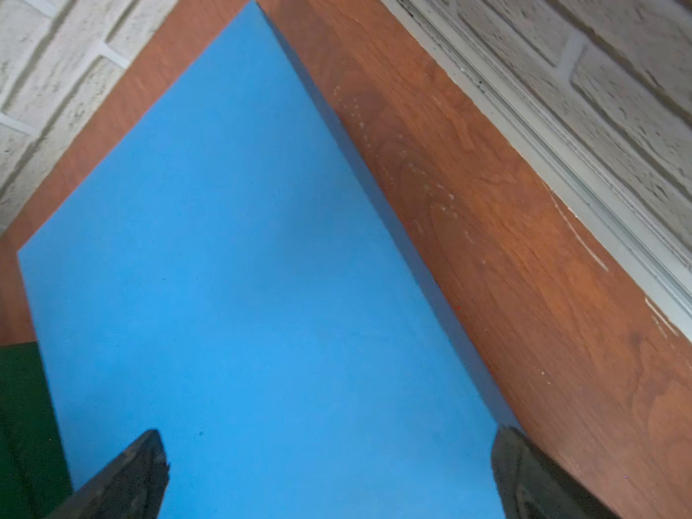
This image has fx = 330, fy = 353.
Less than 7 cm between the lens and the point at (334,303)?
no

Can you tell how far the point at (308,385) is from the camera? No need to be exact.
15 cm

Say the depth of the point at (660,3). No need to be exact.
14 cm

